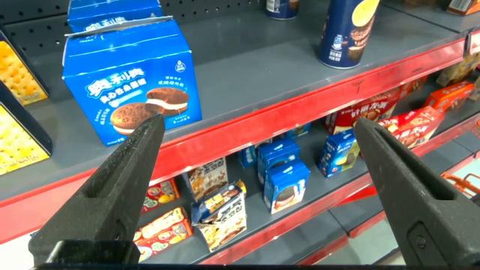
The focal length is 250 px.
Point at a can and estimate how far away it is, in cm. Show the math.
Location: (350, 16)
Endpoints: (324, 25), (368, 36)
Span in pixels = √((368 - 324)² + (36 - 25)²) = 45 px
True span ≈ 6.0 cm
Depth = focal length × true span / span in pixels = 250 × 6.0 / 45 = 33.3 cm
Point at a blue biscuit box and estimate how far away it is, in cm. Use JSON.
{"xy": [340, 149], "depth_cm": 63.8}
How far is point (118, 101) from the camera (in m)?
0.231
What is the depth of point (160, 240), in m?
0.539
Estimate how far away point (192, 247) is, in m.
0.576
